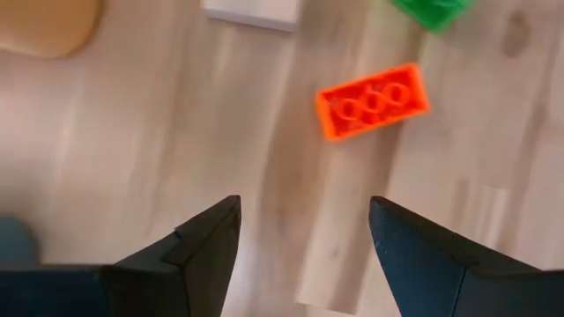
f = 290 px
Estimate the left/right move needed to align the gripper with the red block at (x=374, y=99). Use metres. Right: 0.05 metres
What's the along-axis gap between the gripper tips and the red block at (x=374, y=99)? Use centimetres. Approx. 9 centimetres
